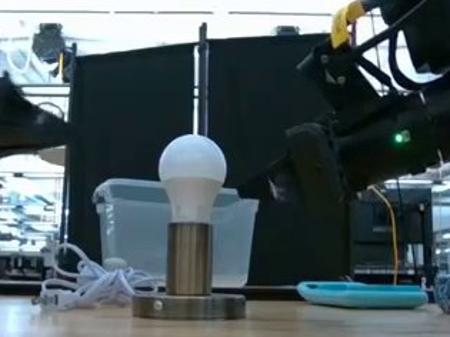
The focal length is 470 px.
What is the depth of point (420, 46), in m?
0.316
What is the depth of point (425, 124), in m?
0.312
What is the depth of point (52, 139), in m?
0.411
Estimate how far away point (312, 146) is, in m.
0.283
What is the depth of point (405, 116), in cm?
31.8
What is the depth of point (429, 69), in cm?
34.3
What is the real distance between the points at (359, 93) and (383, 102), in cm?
1.8
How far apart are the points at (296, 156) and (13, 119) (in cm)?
24.8
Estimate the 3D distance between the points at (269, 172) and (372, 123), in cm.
8.7
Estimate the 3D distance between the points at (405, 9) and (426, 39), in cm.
2.8
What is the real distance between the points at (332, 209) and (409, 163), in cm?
8.1
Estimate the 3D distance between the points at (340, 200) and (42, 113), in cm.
26.7
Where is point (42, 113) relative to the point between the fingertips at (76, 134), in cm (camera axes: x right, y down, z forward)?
-2.4, -1.4, -2.1
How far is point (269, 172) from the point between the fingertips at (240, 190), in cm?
3.8
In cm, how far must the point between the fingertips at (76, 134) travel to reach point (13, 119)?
5.5
